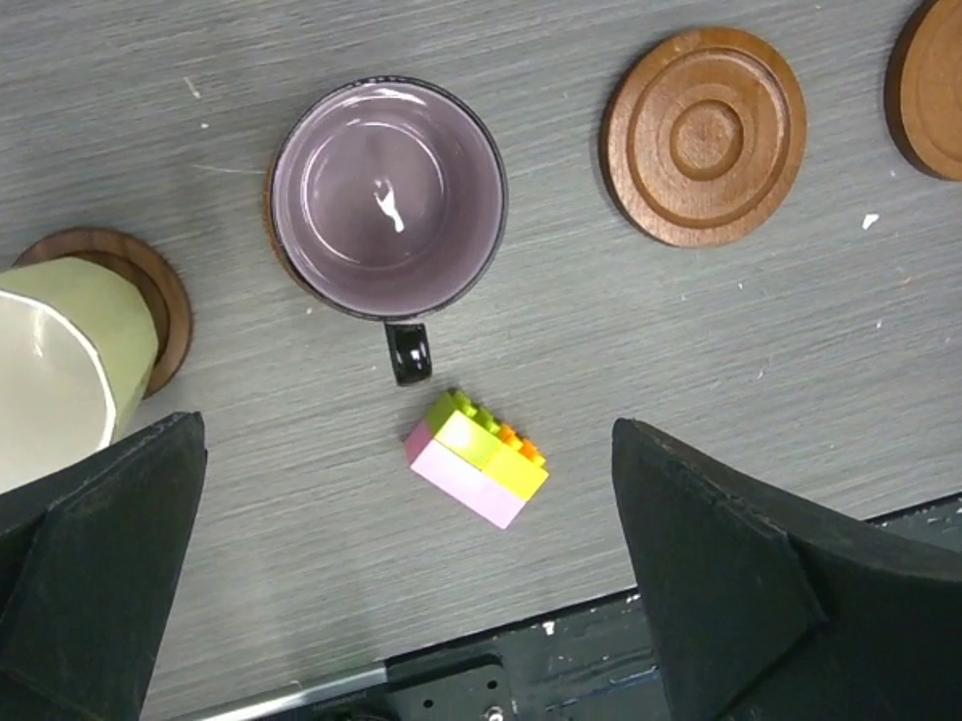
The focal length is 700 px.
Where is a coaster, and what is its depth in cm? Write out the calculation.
Position in the image: (704, 127)
Endpoints: (627, 216), (784, 59)
Apparent size = sqrt((784 - 627)^2 + (216 - 59)^2) = 222 px
Real size: about 11.1 cm
Depth = focal length * real size / apparent size = 700 * 11.1 / 222 = 35.0 cm
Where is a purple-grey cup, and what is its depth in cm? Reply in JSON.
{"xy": [386, 190], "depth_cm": 34.5}
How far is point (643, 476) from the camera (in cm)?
12.6
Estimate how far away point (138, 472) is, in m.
0.114
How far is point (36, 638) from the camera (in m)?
0.083
